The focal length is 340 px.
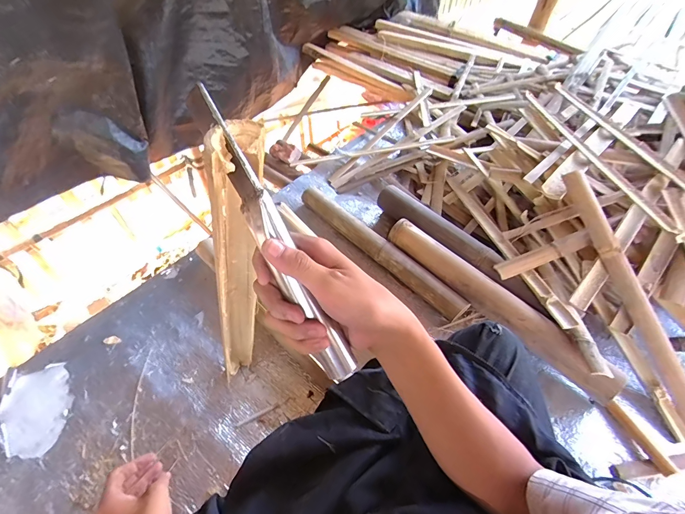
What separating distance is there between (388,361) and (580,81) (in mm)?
1201

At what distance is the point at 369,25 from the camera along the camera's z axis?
1531 millimetres

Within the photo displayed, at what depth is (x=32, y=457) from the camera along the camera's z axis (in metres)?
0.553

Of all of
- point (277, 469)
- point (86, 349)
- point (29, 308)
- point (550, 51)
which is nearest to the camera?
point (277, 469)

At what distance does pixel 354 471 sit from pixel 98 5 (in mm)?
1027

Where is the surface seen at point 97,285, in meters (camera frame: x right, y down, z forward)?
(-0.943, 0.110, 1.326)

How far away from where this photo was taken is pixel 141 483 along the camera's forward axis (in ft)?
1.634

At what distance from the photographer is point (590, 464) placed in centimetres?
56.4

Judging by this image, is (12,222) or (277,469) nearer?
(277,469)

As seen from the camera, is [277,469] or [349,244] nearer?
[277,469]

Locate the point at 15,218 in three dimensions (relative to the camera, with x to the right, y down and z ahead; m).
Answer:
(-1.015, -0.119, 1.073)

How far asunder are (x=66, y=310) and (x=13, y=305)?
279mm

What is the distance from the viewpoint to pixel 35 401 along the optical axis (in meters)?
0.604

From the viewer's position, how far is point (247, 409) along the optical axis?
2.031 ft

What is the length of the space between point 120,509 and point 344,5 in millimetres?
1605

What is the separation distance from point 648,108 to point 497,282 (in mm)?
815

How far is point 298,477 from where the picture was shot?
1.488ft

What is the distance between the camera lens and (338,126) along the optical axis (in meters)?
2.031

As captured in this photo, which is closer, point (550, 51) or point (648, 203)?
point (648, 203)

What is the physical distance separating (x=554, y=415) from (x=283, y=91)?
138.5 cm

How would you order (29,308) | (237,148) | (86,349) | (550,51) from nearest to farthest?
(237,148), (86,349), (29,308), (550,51)

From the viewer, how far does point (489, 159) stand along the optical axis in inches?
36.81

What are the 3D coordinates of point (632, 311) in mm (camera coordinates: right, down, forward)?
(569, 107, 674)
